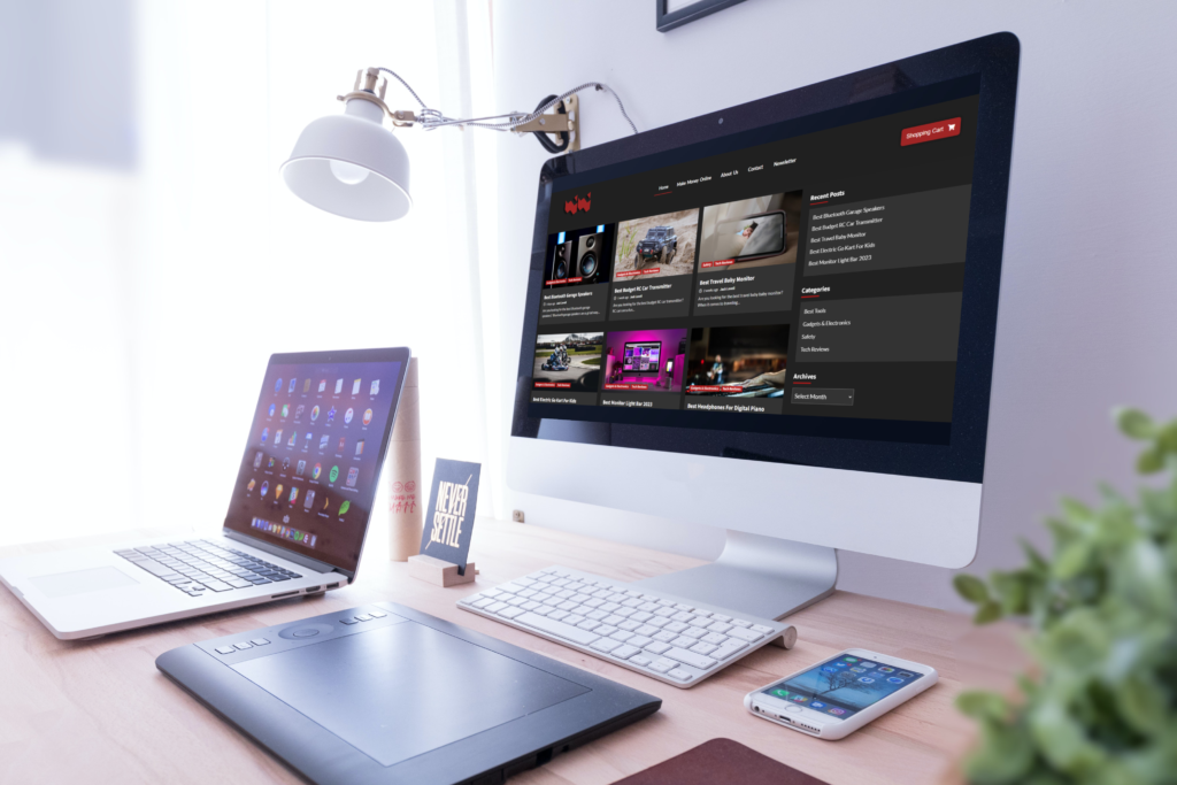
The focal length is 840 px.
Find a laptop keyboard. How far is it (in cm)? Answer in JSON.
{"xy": [204, 567], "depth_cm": 78.2}
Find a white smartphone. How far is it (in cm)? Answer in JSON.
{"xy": [840, 693], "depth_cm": 51.8}
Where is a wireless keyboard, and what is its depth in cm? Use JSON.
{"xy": [628, 624], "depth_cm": 61.6}
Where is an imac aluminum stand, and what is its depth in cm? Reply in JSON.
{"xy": [758, 577], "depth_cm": 74.3}
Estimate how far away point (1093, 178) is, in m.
0.67
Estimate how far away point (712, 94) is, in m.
0.94
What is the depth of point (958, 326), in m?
0.59
